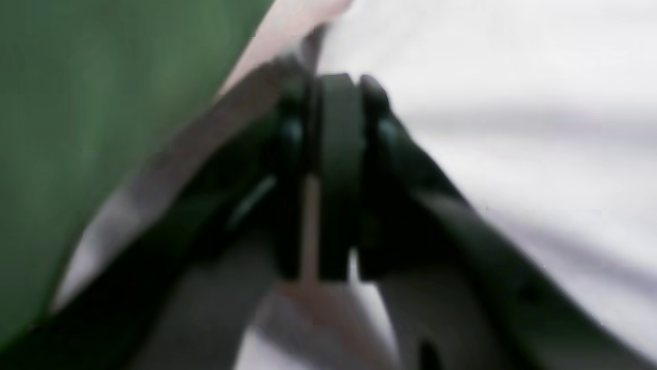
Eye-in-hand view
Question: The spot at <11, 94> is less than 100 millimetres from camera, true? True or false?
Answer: false

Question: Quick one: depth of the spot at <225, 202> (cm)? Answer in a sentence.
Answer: The spot at <225, 202> lies at roughly 7.8 centimetres from the camera.

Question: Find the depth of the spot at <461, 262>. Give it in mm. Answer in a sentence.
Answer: From the viewpoint of this photo, the spot at <461, 262> is 69 millimetres away.

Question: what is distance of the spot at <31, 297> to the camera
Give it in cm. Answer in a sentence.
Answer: The depth of the spot at <31, 297> is 19.1 centimetres.

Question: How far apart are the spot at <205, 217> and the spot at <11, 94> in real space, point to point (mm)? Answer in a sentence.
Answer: The distance of the spot at <205, 217> from the spot at <11, 94> is about 157 millimetres.

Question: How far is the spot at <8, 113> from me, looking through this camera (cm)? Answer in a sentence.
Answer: The spot at <8, 113> lies at roughly 18.4 centimetres from the camera.

